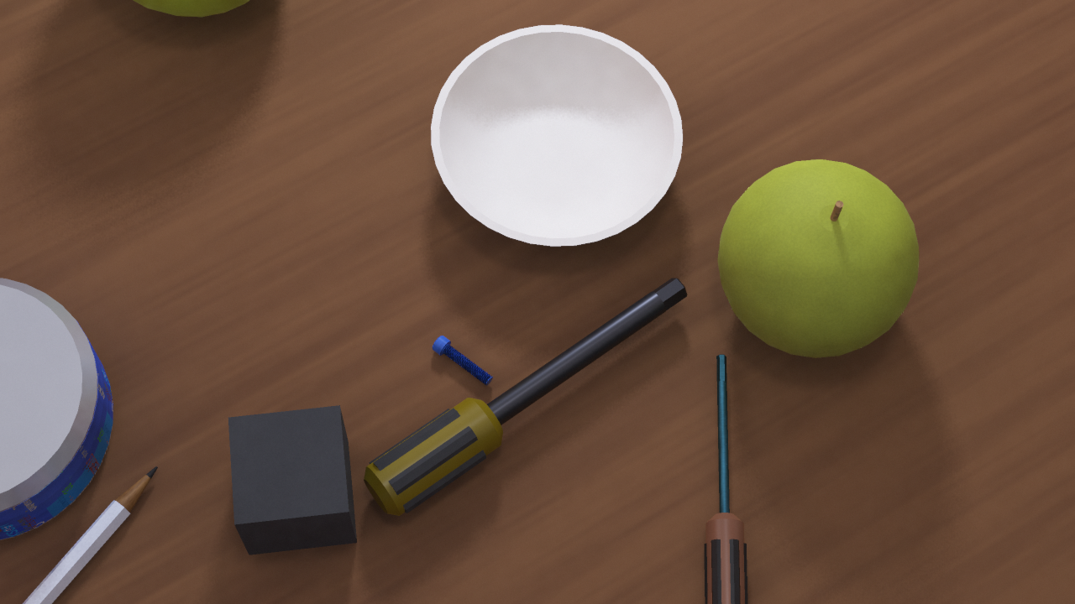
Query: What's the z-distance of the block located at x=291, y=480 from the camera?
Result: 22.2 inches
Query: Estimate depth: the bowl located at x=557, y=135.
Result: 25.6 inches
Query: Distance of the screwdriver located at x=483, y=422 from the lens?
Result: 23.2 inches
